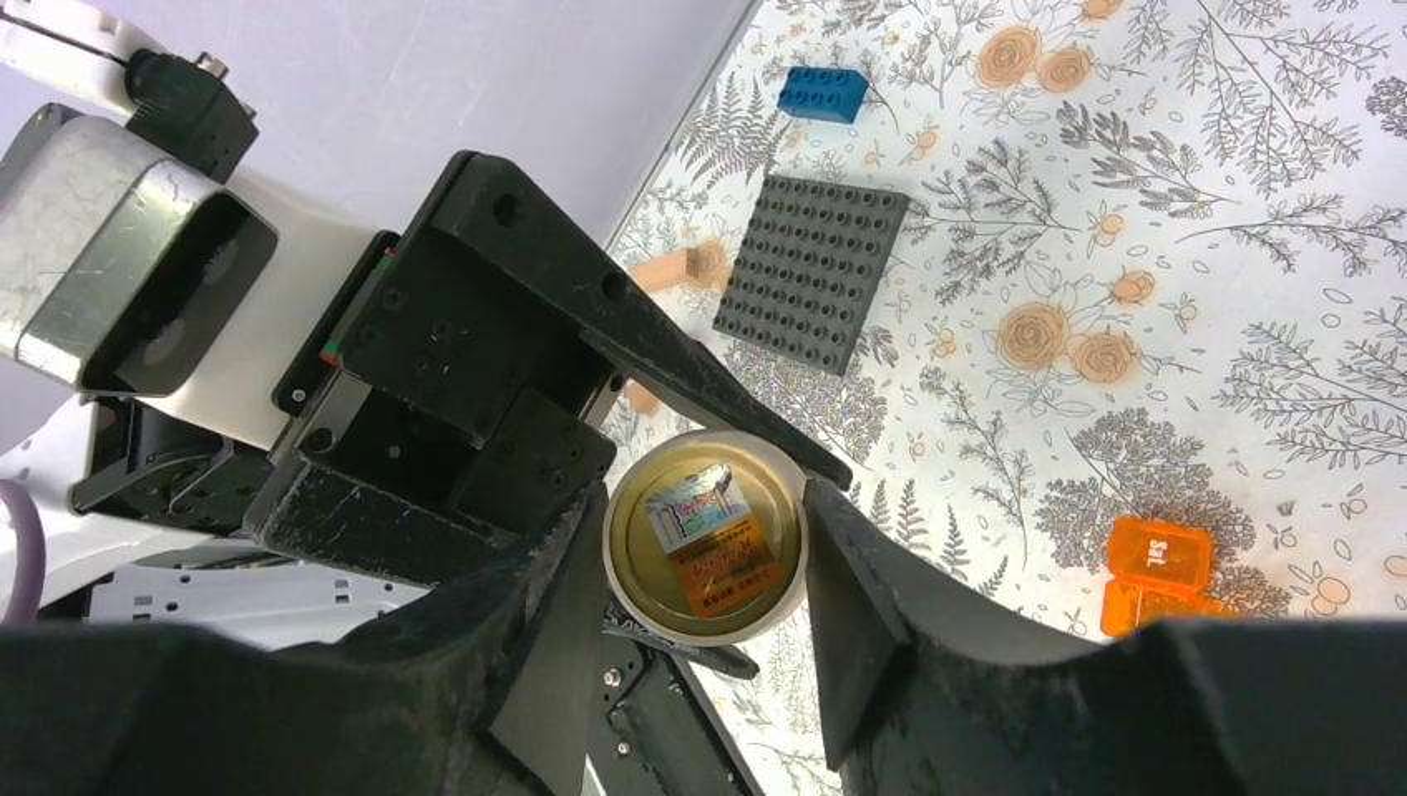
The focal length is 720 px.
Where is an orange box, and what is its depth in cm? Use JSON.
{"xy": [1160, 554], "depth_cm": 32.9}
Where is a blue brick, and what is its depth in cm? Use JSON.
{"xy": [823, 92], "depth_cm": 51.9}
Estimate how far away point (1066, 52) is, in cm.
42.1
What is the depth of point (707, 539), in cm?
14.1
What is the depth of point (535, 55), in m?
0.628
